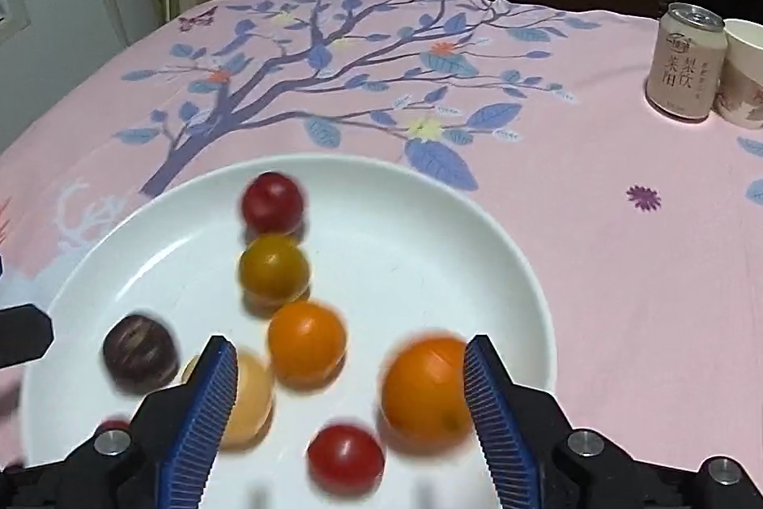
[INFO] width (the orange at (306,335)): 35 mm
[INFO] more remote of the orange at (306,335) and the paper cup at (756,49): The paper cup
